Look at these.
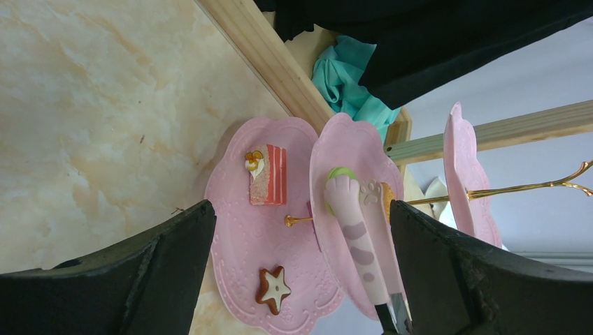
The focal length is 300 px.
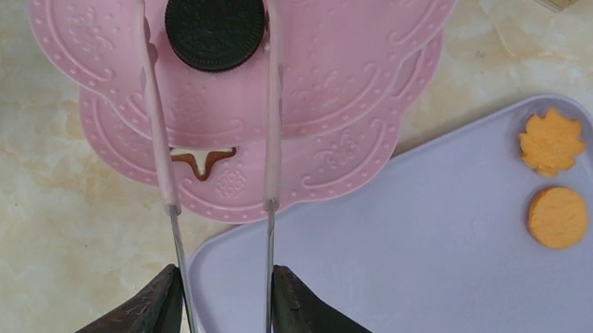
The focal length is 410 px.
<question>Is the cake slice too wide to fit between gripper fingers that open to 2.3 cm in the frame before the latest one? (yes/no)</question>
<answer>yes</answer>
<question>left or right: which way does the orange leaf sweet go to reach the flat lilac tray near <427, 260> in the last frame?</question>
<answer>left</answer>
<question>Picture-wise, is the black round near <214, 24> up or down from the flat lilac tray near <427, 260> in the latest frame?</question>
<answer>up</answer>
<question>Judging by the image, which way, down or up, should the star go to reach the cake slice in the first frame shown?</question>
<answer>up</answer>
